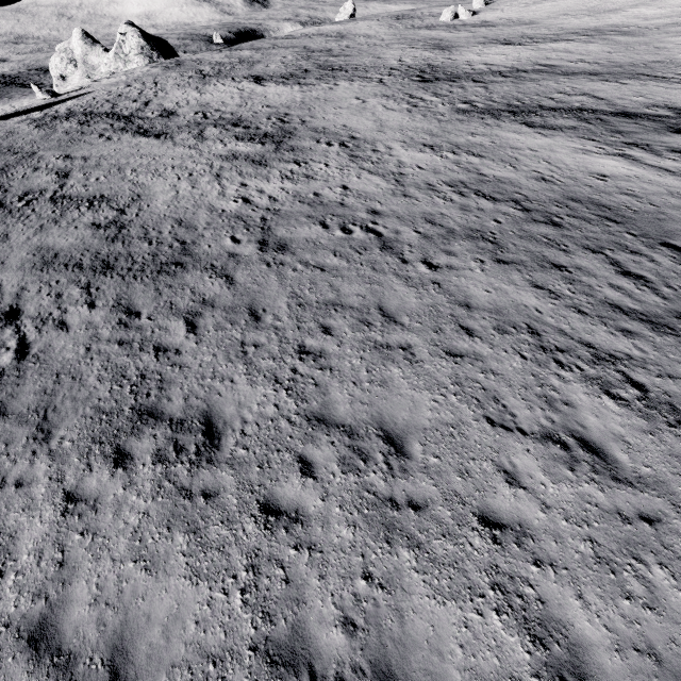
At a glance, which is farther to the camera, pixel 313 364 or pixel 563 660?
pixel 313 364

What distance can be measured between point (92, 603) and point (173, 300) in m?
8.18

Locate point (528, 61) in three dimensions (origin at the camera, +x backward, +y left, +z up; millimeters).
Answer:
(-38719, -21356, 31761)

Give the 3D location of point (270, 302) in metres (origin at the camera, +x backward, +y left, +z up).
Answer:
(-11.01, 2.25, 1.22)

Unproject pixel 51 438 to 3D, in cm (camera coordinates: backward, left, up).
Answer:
(-792, 672, -229)

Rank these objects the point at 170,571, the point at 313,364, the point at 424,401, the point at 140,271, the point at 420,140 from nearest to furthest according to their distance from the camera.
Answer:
1. the point at 170,571
2. the point at 424,401
3. the point at 313,364
4. the point at 140,271
5. the point at 420,140

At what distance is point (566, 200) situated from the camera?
14.9m

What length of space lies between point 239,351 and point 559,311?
9.35m

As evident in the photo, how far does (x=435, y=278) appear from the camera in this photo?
37.6ft

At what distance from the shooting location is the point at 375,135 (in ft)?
74.7

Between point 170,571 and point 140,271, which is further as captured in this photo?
point 140,271

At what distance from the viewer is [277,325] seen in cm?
1025

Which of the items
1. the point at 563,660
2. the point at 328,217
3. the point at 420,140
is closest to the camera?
the point at 563,660

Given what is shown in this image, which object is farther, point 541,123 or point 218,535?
point 541,123

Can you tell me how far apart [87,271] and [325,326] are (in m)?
9.74

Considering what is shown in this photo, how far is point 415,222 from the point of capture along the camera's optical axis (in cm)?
1418

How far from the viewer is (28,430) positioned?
8.12m

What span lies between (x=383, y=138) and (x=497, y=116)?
30.2 ft

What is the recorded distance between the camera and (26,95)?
64.4 metres

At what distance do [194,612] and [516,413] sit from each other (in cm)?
731

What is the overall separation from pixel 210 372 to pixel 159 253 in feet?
23.7

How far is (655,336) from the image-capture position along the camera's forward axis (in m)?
9.15

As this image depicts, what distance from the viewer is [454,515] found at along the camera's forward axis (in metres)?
6.34
